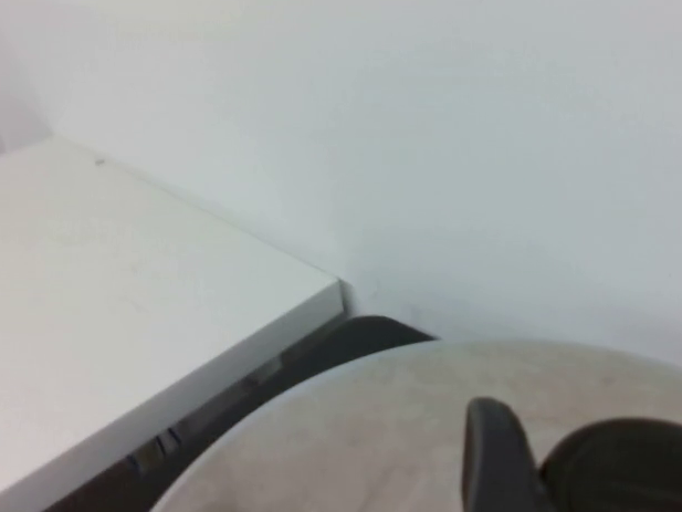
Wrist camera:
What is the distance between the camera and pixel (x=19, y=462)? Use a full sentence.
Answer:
The camera is separated from pixel (x=19, y=462) by 19.2 inches.
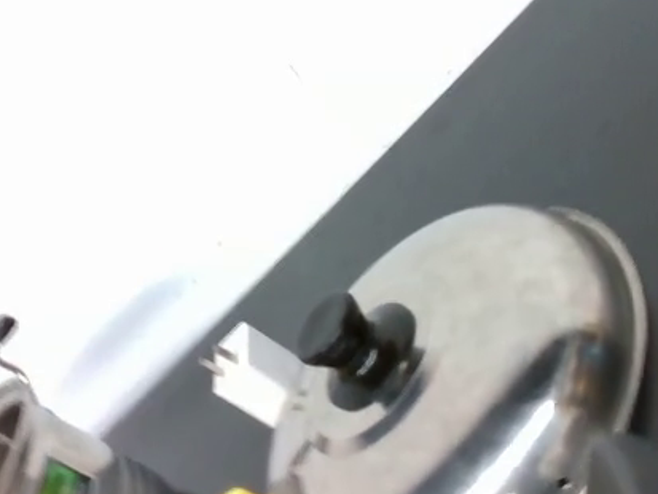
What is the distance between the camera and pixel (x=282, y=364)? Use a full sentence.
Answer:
The camera is separated from pixel (x=282, y=364) by 22.7 inches.
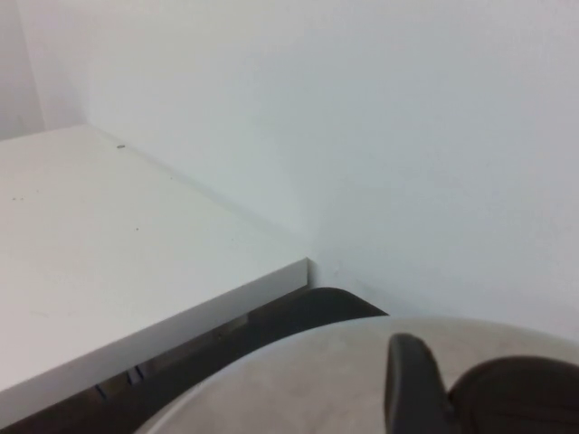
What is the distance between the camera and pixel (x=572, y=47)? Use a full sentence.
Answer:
The camera is separated from pixel (x=572, y=47) by 12.9 inches.
